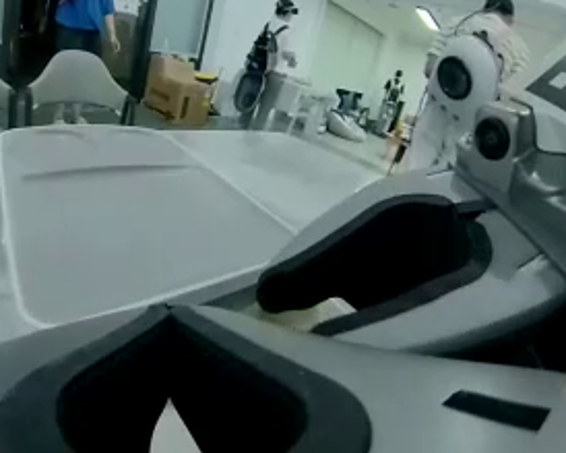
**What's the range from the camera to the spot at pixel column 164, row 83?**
Maybe 306.7cm.

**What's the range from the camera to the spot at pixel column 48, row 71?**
Maybe 101.6cm.

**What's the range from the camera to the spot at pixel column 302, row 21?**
Maybe 464.4cm.

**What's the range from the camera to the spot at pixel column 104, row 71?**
Maybe 124.8cm.

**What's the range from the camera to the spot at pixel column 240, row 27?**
Maybe 375.8cm.

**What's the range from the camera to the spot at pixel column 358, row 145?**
Maybe 596.9cm.

